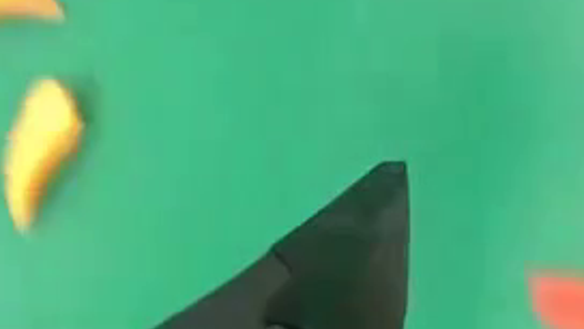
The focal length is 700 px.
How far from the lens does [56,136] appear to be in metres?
0.301

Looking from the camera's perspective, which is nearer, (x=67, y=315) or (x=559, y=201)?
(x=559, y=201)

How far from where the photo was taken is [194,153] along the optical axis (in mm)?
302

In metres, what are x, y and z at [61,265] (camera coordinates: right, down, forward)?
(-0.094, 0.041, 0.325)

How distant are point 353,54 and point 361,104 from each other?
0.066 ft

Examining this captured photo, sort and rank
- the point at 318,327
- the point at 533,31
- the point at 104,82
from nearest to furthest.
the point at 318,327
the point at 533,31
the point at 104,82

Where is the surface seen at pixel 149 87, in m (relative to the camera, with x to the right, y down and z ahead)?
(-0.057, -0.033, 0.301)

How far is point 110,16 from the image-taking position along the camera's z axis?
0.299 meters

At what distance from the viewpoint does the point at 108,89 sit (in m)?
0.305

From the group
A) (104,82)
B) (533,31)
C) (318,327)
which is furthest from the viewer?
(104,82)

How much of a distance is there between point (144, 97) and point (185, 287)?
0.080 meters

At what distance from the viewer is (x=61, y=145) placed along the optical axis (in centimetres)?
30.6

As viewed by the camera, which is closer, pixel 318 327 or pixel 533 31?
pixel 318 327

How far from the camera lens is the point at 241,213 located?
30.1cm

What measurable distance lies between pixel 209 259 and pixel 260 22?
0.100m

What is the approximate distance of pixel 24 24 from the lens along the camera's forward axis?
309 millimetres

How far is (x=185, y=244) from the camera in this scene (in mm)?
310

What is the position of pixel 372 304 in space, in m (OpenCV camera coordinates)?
(0.009, 0.016, 0.082)

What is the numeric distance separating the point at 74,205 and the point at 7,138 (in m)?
0.039

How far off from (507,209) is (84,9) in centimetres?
19.0

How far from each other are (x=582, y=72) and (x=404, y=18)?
7.3 centimetres

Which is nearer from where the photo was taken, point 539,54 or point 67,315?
point 539,54

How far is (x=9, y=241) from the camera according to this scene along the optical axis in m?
0.329
